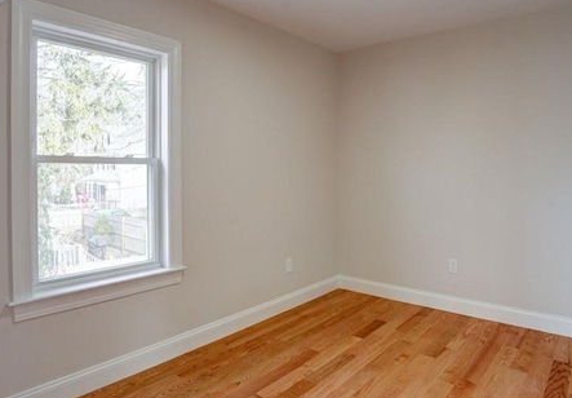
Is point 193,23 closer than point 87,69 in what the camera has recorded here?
No

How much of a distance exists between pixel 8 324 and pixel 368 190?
10.8 ft

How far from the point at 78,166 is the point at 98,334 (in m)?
1.01

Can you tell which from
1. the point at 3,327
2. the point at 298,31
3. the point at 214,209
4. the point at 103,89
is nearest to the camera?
the point at 3,327

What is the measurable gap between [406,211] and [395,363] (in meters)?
1.66

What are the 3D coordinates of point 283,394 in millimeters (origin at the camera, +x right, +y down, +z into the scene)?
(-19, 1124, 2451)

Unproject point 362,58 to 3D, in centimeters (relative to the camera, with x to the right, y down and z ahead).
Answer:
(79, -147, 428)

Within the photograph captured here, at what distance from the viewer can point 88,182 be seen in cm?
248

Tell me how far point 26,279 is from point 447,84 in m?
3.59

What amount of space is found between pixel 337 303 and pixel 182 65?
8.66 ft

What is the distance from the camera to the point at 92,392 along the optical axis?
2422mm

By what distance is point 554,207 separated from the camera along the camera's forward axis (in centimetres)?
334

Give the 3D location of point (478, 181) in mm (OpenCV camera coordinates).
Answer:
(1682, -160, 3687)

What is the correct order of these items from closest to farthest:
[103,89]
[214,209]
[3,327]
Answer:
[3,327] → [103,89] → [214,209]

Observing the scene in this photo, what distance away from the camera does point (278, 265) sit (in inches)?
150

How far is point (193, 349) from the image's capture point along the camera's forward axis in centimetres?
301

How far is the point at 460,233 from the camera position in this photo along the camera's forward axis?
12.5 feet

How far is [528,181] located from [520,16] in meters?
1.35

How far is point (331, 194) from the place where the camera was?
450 centimetres

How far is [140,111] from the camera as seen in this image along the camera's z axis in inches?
108

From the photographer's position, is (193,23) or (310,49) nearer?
(193,23)

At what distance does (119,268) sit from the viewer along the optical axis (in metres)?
2.64

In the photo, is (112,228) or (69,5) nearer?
(69,5)
